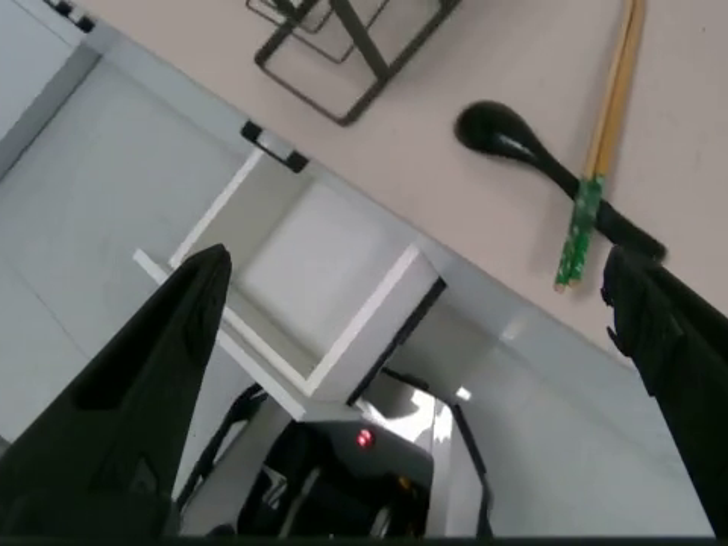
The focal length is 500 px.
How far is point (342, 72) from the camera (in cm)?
38.6
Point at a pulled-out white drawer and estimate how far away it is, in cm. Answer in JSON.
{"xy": [334, 273], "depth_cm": 78.0}
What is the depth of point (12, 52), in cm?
138.5
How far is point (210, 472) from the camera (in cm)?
88.6
